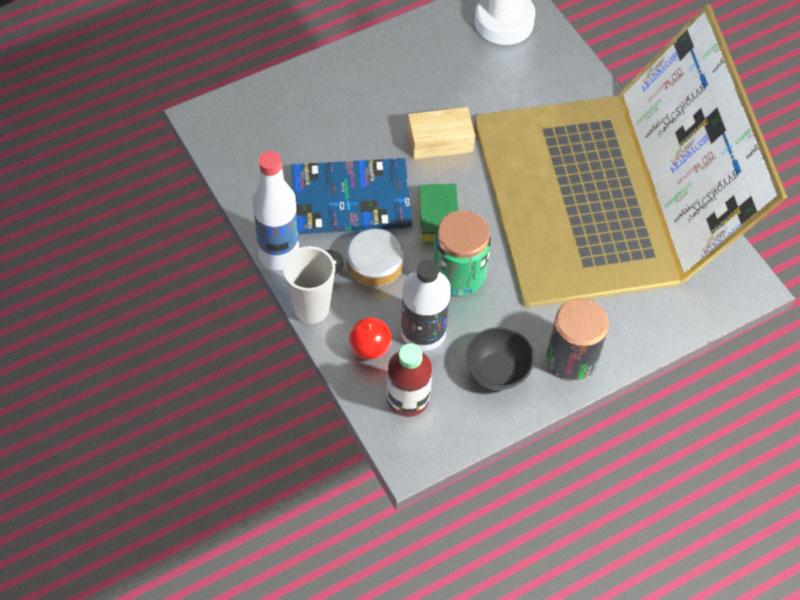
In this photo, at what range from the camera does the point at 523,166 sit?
2.136 meters

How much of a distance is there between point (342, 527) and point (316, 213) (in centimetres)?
96.3

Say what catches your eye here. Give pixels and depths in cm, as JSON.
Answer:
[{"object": "laptop", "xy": [631, 176], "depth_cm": 213.0}, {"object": "bottle", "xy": [409, 381], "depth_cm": 184.2}]

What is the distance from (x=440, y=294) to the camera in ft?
6.150

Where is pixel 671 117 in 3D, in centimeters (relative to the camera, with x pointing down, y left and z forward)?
(-27.8, -41.3, 209.6)

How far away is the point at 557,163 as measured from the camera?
2.139 meters

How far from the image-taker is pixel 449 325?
6.559 ft

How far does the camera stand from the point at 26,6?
355.2 centimetres

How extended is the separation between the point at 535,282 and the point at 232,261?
50.39 inches

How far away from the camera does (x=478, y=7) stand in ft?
7.459

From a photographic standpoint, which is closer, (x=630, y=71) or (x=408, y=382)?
(x=408, y=382)

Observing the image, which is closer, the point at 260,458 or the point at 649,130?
the point at 649,130

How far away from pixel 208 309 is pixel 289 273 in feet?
3.898

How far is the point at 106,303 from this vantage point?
3.098 m

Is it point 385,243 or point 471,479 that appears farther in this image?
point 471,479

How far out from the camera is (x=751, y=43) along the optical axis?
3.541 metres

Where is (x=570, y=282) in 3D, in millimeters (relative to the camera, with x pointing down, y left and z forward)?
(-26, -251, 2028)

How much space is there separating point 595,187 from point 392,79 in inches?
15.03
